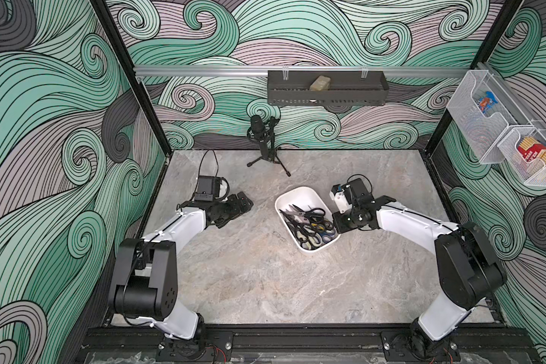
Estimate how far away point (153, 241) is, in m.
0.49
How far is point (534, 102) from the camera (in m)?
0.75
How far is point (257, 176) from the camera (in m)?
1.14
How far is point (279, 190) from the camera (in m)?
1.10
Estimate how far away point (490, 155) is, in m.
0.79
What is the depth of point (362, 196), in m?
0.75
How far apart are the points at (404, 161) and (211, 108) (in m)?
0.85
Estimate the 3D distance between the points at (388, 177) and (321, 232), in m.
0.41
